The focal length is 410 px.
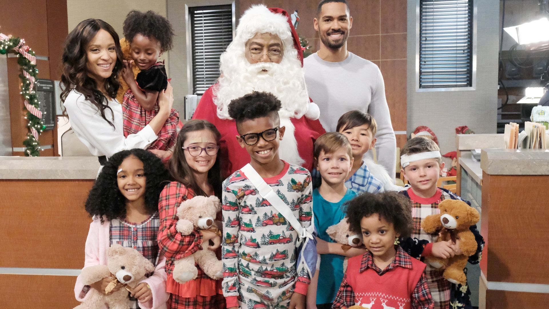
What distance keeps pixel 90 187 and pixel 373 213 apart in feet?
5.07

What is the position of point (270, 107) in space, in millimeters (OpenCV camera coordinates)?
(-15, -202, 1750)

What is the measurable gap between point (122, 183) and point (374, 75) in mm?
1777

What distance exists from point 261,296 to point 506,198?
4.30 feet

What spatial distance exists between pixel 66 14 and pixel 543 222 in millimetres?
6957

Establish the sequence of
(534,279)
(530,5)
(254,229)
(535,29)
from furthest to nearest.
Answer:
(530,5) > (535,29) > (534,279) > (254,229)

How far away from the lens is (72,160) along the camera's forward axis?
2.38m

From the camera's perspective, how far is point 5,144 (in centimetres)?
568

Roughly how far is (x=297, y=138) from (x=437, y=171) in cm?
71

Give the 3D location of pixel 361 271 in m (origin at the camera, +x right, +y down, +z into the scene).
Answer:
(0.37, 0.50, 1.74)

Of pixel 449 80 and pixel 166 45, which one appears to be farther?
pixel 449 80

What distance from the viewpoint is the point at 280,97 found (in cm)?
217

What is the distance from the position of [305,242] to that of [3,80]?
5.60 meters

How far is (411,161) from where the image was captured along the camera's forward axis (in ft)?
6.55

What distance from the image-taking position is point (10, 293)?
243 cm

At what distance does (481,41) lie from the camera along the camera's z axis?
21.9ft

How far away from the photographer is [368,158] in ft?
7.91

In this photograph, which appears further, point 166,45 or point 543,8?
point 543,8

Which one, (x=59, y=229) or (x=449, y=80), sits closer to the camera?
(x=59, y=229)

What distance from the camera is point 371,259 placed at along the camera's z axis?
174 centimetres

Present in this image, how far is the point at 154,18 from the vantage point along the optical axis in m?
2.17

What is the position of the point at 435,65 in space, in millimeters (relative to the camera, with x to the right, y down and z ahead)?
(2735, -1499, 6938)

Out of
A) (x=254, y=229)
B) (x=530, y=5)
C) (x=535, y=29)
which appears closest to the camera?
(x=254, y=229)
